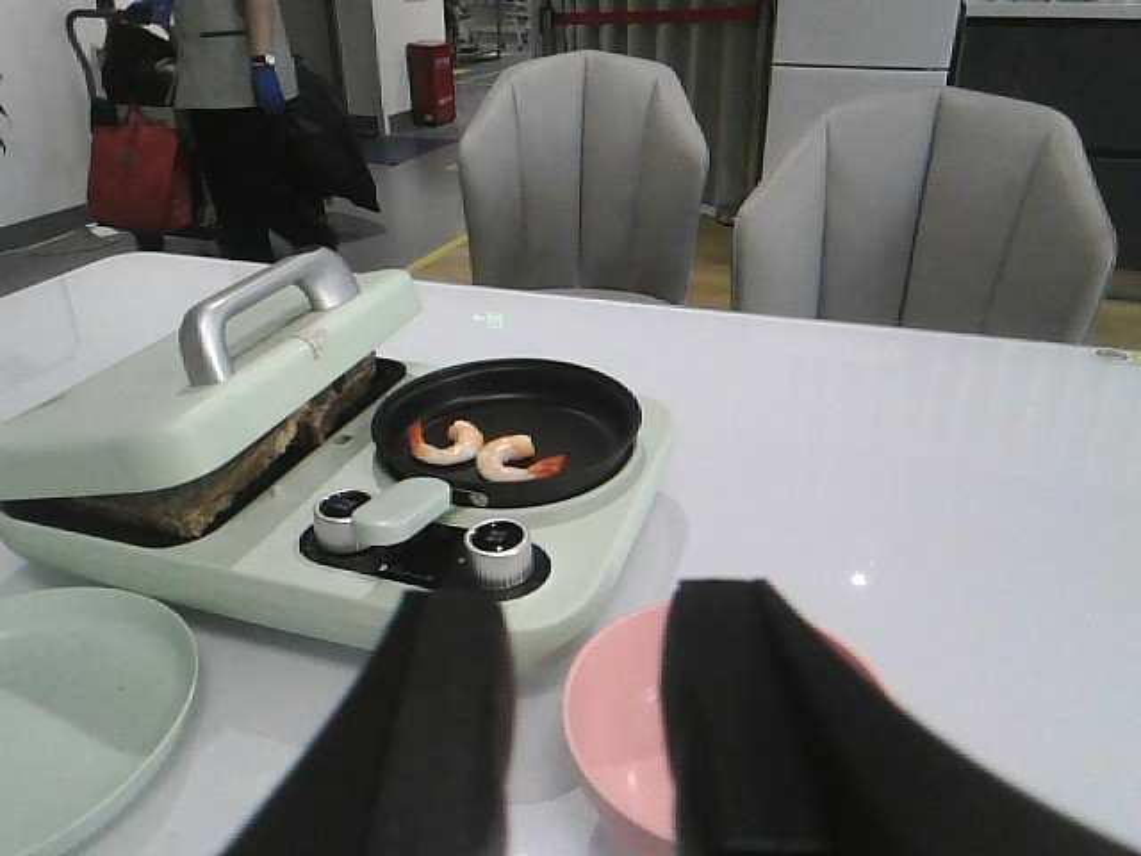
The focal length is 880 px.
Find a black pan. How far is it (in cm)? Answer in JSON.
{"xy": [576, 411], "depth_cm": 59.0}
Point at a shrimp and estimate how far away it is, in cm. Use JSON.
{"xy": [512, 446], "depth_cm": 52.8}
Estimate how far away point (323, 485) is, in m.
0.51
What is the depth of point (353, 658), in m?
0.46
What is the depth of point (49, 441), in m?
0.46
